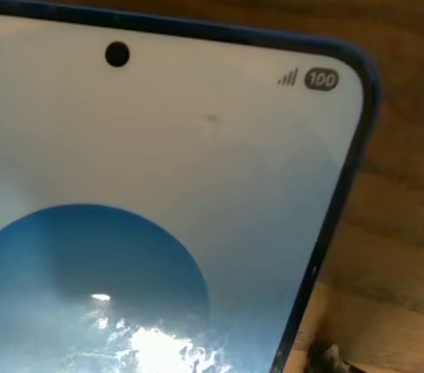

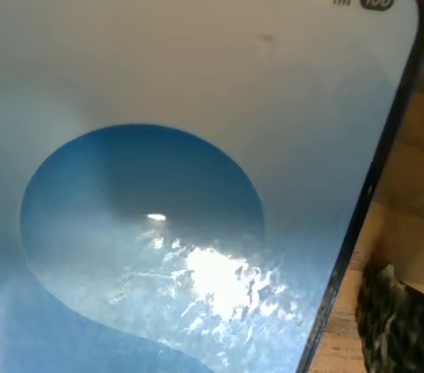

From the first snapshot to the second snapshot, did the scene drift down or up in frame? Up
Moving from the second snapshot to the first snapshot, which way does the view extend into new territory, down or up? Up
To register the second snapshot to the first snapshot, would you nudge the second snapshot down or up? Down
